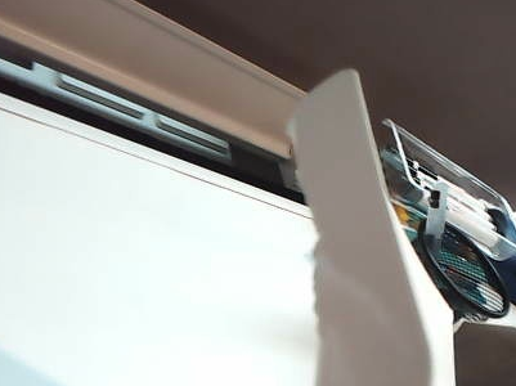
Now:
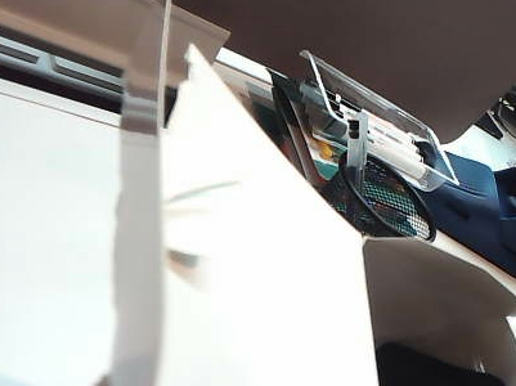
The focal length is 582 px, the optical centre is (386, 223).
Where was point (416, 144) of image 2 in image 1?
[488, 212]
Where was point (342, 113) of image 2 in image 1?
[420, 180]
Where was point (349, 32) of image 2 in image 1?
[429, 103]
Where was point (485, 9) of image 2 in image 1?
out of view
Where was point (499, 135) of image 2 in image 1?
out of view
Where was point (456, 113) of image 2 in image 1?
out of view
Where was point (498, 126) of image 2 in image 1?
out of view
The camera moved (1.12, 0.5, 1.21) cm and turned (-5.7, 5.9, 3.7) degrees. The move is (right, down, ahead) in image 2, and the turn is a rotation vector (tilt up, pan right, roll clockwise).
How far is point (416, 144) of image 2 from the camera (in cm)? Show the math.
In image 1: (488, 212)
Lens distortion: small
Without the rotation = (488, 212) rotated by (5.7, -5.9, -3.7) degrees = (425, 150)
Shift in x = 425 - 416 = 9 px, too small to triangulate
Depth ≈ 62.3 cm
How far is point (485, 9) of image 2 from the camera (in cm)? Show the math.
In image 1: out of view, so can't triangulate
Depth ≈ 67.8 cm
